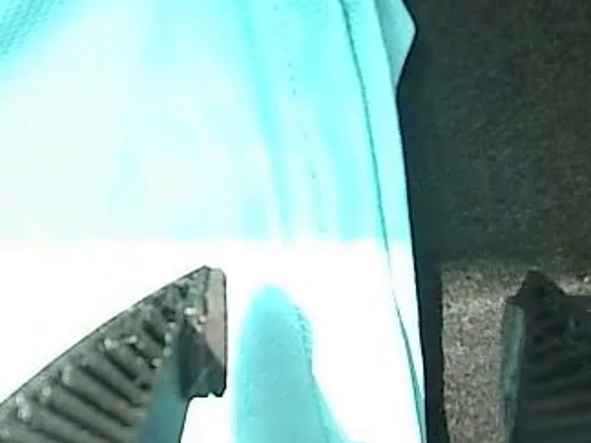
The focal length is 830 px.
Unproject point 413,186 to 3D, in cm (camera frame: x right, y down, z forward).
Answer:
(2.4, -0.7, 17.2)

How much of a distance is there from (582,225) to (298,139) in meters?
0.064

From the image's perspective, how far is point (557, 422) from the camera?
10.0 centimetres

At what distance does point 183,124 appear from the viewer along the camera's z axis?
0.500ft

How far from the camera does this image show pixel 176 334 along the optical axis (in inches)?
4.58

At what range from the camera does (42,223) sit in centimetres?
15.9

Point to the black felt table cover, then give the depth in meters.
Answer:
(551, 0), 0.158 meters

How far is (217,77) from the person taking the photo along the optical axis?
149 millimetres

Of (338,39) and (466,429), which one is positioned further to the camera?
(466,429)

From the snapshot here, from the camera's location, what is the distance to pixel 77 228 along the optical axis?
0.158m

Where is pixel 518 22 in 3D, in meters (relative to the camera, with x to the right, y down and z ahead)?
(0.043, -0.038, 0.159)

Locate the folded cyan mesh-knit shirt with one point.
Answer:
(6, 37)

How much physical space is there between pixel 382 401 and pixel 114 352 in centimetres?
6.4

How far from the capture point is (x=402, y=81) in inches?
6.49

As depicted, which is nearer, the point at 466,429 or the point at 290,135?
the point at 290,135

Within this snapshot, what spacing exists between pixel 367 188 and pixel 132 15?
0.053 metres

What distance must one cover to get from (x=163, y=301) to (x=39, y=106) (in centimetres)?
5.3

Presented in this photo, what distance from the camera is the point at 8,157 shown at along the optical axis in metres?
0.156
